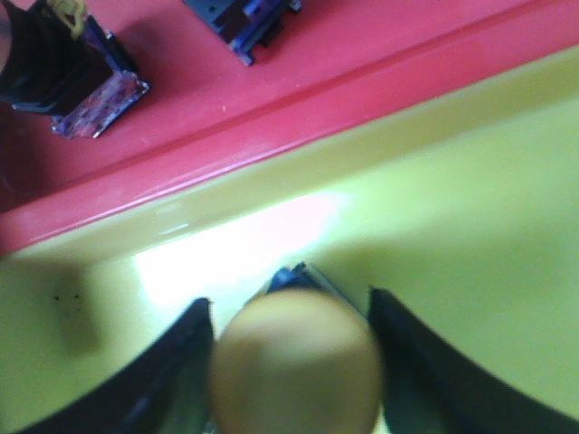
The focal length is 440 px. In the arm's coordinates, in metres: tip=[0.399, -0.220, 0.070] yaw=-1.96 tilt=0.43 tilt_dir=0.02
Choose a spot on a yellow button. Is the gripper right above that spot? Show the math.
Yellow button: at (296, 366)
Going straight down, the gripper lands at: (298, 328)
Gap right in the picture: about 0.004 m
Gap up in the picture: about -0.001 m
Picture right, in the arm's axes = (cos(yaw), sin(yaw)) = (cos(-1.96), sin(-1.96)) = (-0.379, -0.925)
Picture up, in the arm's axes = (-sin(yaw), cos(yaw)) = (0.925, -0.379)
Move = gap right * picture right + gap up * picture up = 0.004 * (-0.379, -0.925) + (-0.001) * (0.925, -0.379) = (-0.002, -0.003) m
Goal = tip + move = (0.399, -0.220) + (-0.002, -0.003) = (0.397, -0.223) m
Length of the move = sqrt((-0.002)^2 + (-0.003)^2) = 0.004 m
Lined up (within 0.02 m)? 0.004 < 0.02, so yes
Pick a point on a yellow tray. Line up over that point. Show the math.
Yellow tray: at (470, 235)
Going straight down, the gripper lands at: (298, 328)
Gap right in the picture: about 0.053 m
Gap up in the picture: about 0.022 m
Picture right, in the arm's axes = (cos(yaw), sin(yaw)) = (cos(-1.96), sin(-1.96)) = (-0.379, -0.925)
Picture up, in the arm's axes = (-sin(yaw), cos(yaw)) = (0.925, -0.379)
Move = gap right * picture right + gap up * picture up = 0.053 * (-0.379, -0.925) + 0.022 * (0.925, -0.379) = (0.000, -0.057) m
Goal = tip + move = (0.399, -0.220) + (0.000, -0.057) = (0.399, -0.277) m
Length of the move = sqrt(0.000^2 + (-0.057)^2) = 0.057 m
Lined up to begin with (within 0.02 m)? 0.057 >= 0.02, so no
